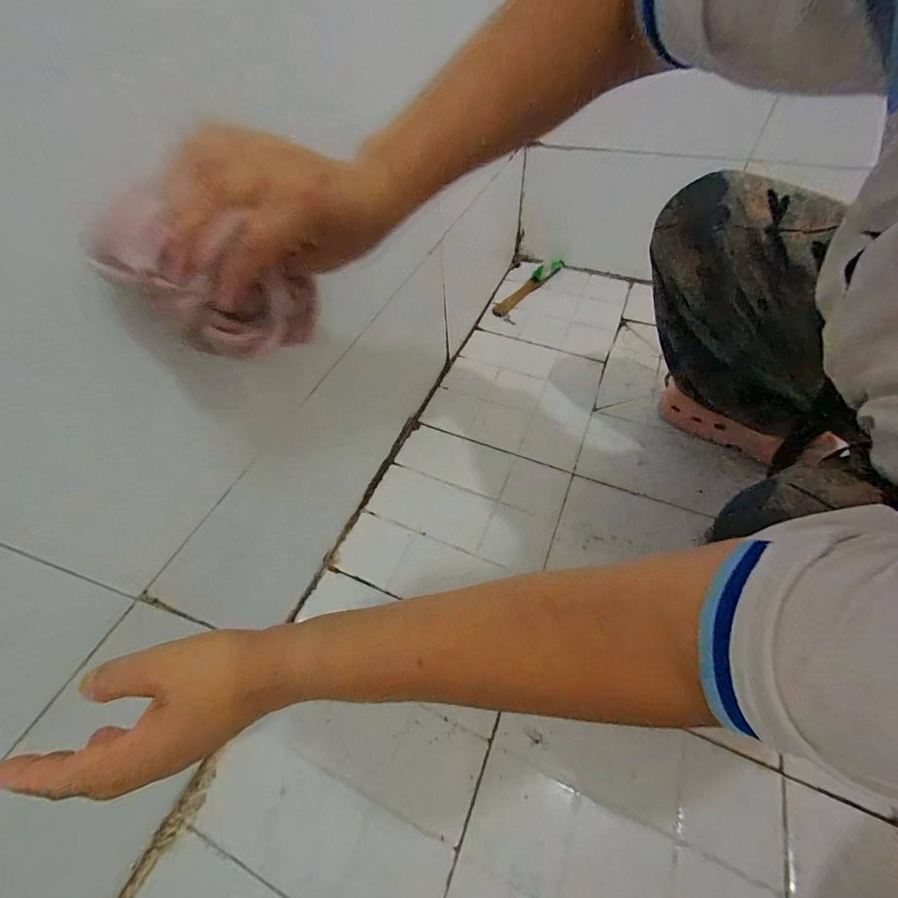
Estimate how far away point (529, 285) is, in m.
0.950
